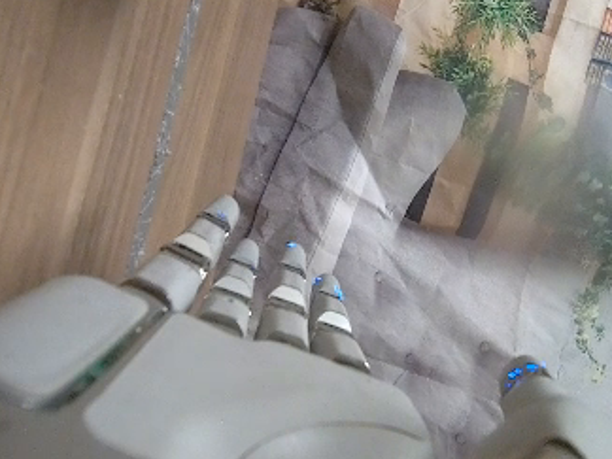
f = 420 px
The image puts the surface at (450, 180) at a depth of 0.537 m.
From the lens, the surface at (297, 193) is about 0.539 m away.
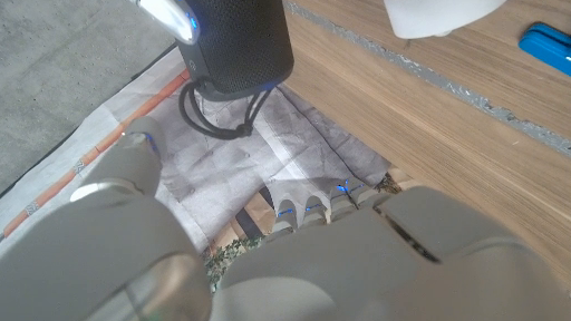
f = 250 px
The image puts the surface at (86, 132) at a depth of 0.788 m.
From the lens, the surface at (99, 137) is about 0.769 m away.
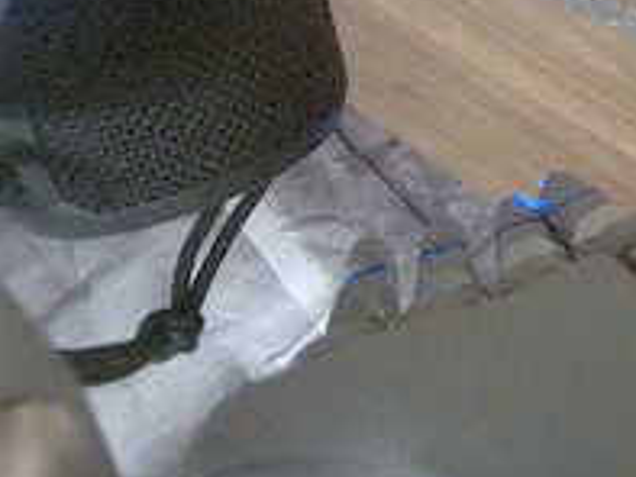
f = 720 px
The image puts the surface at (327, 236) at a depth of 0.608 m.
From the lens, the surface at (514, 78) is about 0.415 m away.
